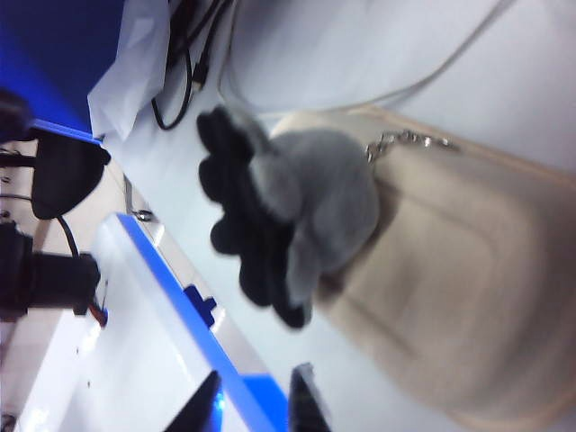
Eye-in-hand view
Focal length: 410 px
the point at (102, 225) depth value:
48.7 cm
shallower of the point at (154, 382) and the point at (225, 249):
the point at (225, 249)
the point at (380, 83) camera distance:
23.2 cm
